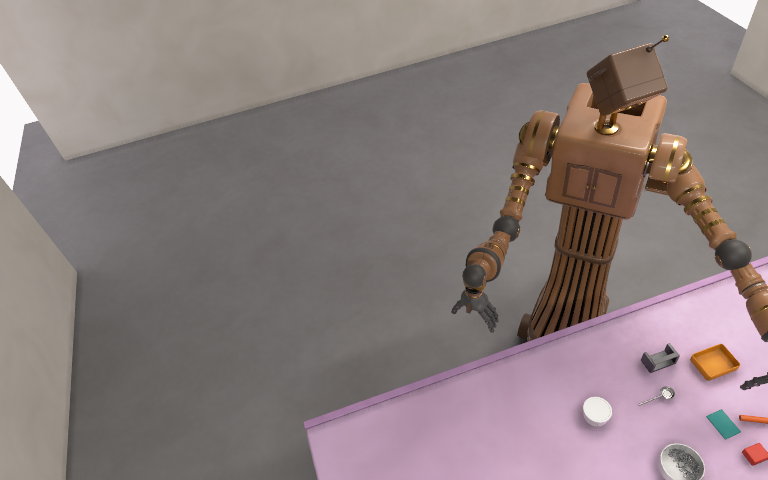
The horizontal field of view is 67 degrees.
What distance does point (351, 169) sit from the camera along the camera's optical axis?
14.190 ft

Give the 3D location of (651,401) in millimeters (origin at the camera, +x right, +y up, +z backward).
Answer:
(940, -567, -2042)

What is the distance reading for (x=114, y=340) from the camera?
3.504 meters

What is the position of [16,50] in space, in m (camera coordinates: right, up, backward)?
(-2.600, 1.341, -4.112)

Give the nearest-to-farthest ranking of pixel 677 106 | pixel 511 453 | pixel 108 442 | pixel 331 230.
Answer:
pixel 511 453
pixel 108 442
pixel 331 230
pixel 677 106

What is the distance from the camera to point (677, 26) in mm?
5143

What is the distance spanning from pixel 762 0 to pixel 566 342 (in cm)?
345.3

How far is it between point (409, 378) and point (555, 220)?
1455 millimetres

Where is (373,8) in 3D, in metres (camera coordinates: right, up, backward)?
(-0.086, 1.885, -4.733)

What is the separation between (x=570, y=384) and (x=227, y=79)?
376.8 cm

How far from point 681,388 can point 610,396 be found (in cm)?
25.0

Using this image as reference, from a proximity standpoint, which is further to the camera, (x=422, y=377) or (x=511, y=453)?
(x=422, y=377)

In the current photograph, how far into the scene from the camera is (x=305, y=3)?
4530 millimetres

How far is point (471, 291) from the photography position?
6.337 feet

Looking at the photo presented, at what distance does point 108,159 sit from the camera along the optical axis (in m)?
4.744

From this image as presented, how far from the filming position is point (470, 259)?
6.363ft

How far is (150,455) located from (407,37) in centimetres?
376.9

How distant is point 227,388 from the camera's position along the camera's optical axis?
3198 millimetres

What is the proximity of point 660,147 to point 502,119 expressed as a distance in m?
2.689

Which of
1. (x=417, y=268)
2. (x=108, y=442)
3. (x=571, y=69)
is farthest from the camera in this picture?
(x=571, y=69)

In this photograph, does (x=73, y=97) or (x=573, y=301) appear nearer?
(x=573, y=301)

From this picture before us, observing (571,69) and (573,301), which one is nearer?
(573,301)

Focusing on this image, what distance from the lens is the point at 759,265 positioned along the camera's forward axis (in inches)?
92.97
